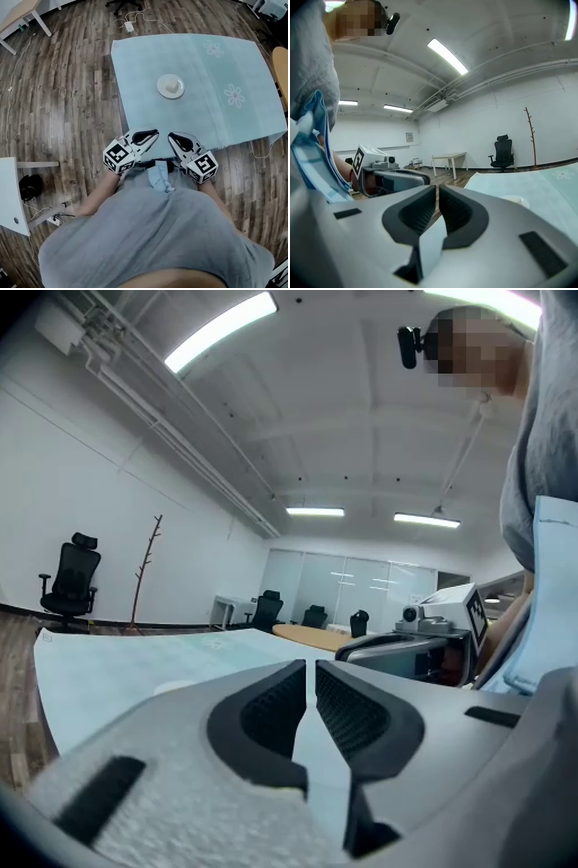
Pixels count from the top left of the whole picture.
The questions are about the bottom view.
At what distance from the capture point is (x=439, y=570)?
2.992 m

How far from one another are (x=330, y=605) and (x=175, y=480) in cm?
393.6

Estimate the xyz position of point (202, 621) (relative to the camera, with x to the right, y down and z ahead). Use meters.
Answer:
(-1.855, 0.897, 3.475)

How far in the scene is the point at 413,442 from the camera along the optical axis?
72.19 inches

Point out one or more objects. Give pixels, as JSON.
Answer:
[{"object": "plate", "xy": [175, 685]}]

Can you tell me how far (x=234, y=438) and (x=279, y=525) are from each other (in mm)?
2522

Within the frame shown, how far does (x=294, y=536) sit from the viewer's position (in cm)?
460.8

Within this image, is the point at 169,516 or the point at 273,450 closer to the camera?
the point at 169,516

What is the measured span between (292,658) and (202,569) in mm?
3139

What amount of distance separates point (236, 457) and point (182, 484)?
1133 mm

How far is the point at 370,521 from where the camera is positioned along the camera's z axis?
3871mm

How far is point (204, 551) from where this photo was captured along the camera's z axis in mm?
3297

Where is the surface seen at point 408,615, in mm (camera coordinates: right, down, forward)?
(147, 47, 180)

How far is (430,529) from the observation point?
3.225 m

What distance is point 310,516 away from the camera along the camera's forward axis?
4.505 meters

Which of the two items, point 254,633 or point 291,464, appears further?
point 291,464

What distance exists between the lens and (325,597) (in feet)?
12.807

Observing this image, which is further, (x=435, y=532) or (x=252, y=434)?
(x=435, y=532)
